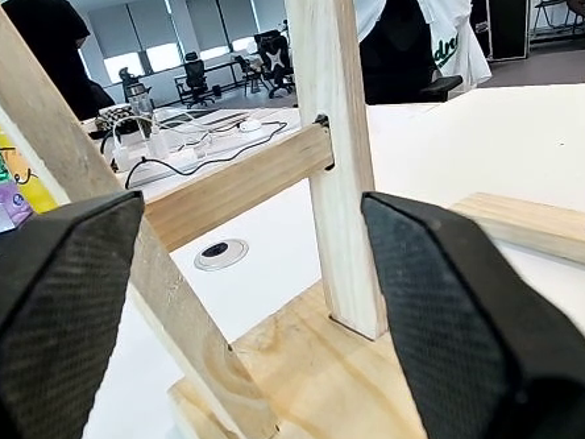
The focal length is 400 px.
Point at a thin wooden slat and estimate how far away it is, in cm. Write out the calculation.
Location: (254, 179)
Edge pixels: (231, 163), (254, 205)
Apparent size = sqrt((254 - 231)^2 + (205 - 163)^2) = 48 px
Actual size: about 2.3 cm
Depth = focal length * actual size / apparent size = 400 * 2.3 / 48 = 19.2 cm
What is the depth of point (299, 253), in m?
0.379
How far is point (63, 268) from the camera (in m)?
0.066
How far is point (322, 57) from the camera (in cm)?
21.0
